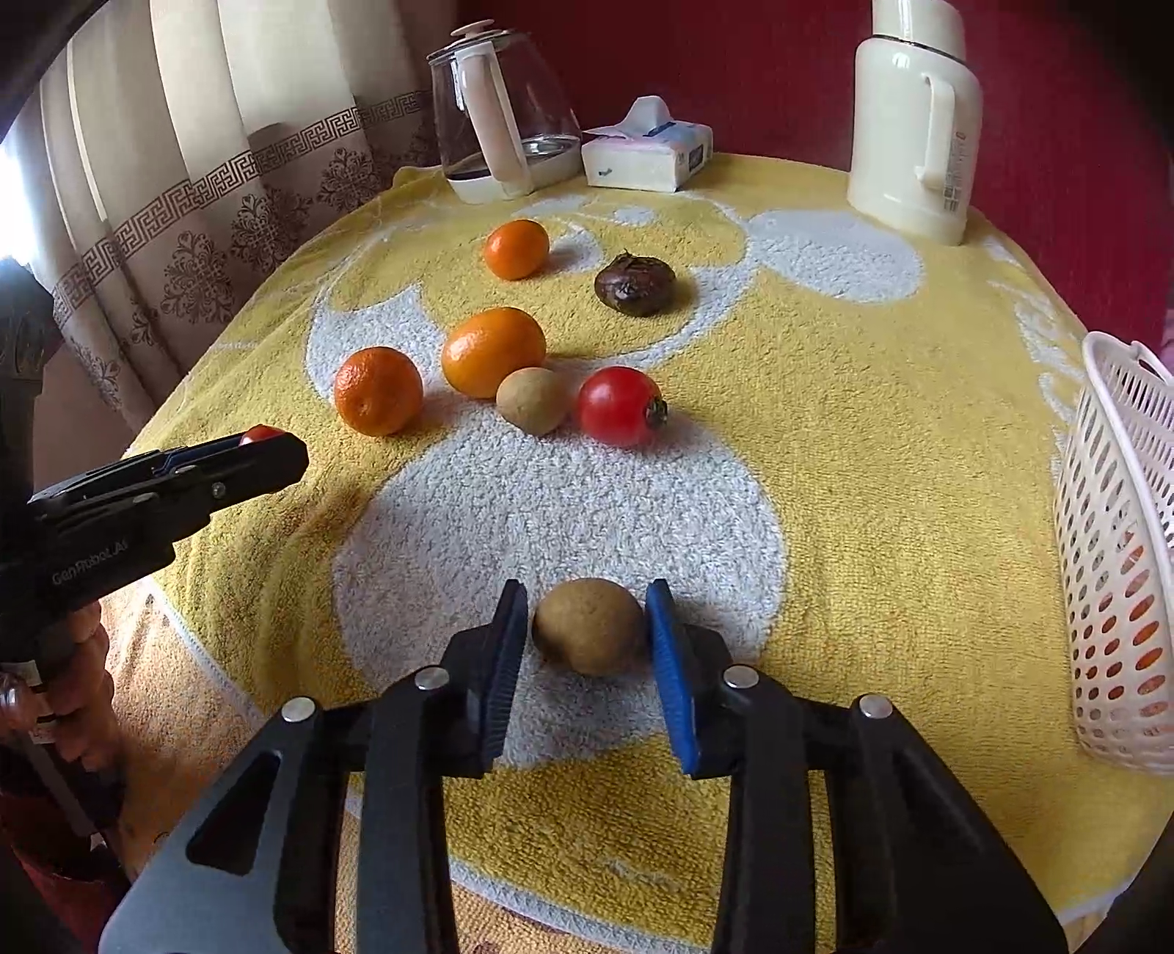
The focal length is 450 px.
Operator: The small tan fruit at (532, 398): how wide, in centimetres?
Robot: 2.7
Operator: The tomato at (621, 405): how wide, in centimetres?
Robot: 3.1
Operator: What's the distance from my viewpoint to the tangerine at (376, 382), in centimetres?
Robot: 16.8
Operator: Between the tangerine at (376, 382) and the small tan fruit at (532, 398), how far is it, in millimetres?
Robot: 67
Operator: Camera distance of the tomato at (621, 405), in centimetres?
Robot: 14.8
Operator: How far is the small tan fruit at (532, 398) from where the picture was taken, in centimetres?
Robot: 16.1
